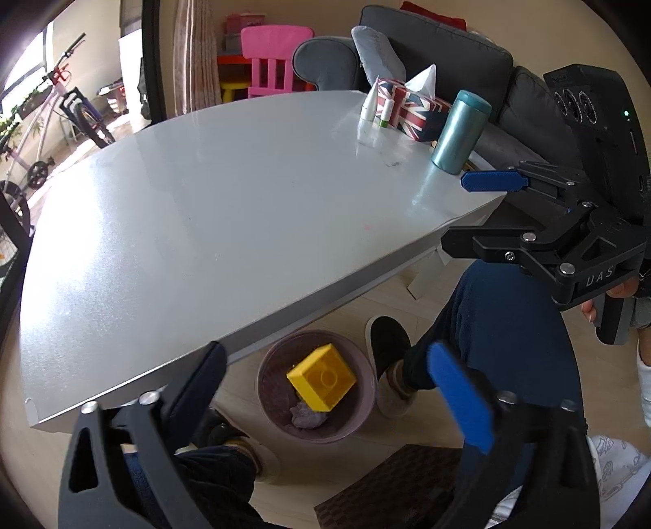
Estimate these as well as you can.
Question: For the log: distance between the white table located at <203, 227> and the pink wastebasket located at <366, 402>? A rough figure will do.
Answer: Estimated: 39 centimeters.

Question: How far does the camera sit from the white table located at <203, 227>? A rough figure will do.
Answer: 25 centimeters or so.

Question: How far back from the lens is the spot at <415, 165>? A rough figure will do.
Answer: I'd estimate 39 centimeters.

